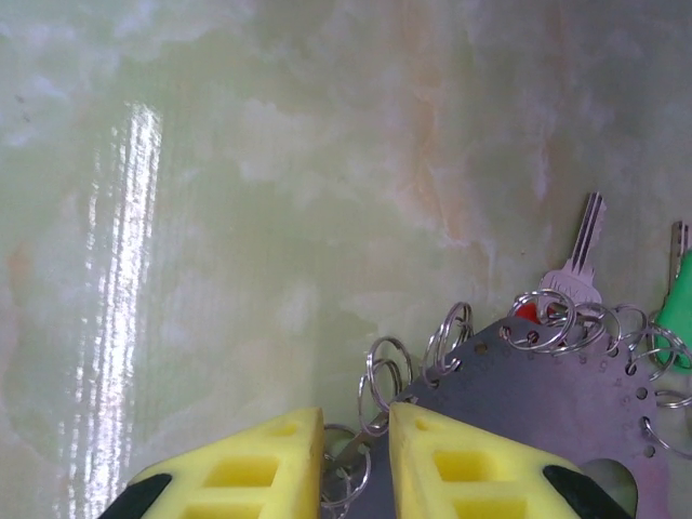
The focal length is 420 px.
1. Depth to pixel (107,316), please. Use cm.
Pixel (107,316) sits about 12.7 centimeters away.
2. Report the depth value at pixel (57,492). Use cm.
It's about 12.1 centimeters away.
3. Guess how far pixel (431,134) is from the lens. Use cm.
It's about 14.5 centimeters away.
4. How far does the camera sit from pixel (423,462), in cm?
About 6.6 centimeters.
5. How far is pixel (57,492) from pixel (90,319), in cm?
Roughly 5.0 centimeters in a straight line.
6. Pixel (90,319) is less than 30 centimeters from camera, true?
Yep
